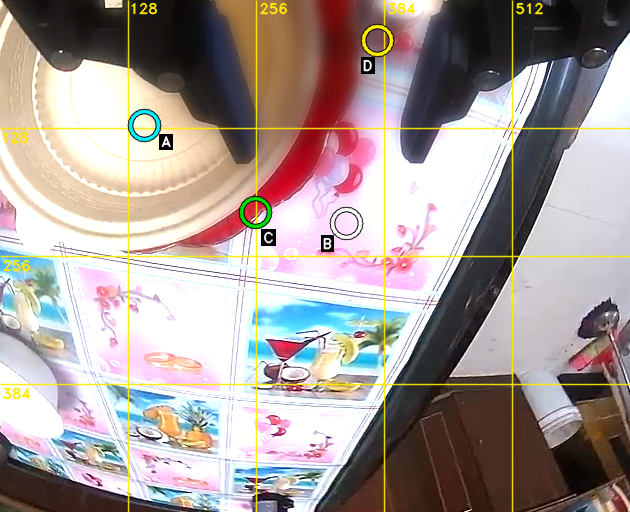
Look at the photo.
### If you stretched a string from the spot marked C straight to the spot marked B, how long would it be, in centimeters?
About 7.7 cm apart.

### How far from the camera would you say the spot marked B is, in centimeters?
Estimated at 24.3 cm.

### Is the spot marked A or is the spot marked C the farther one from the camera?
Farther: the spot marked C

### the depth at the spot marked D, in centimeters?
About 17.6 cm.

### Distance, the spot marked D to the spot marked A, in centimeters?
12.7 cm or so.

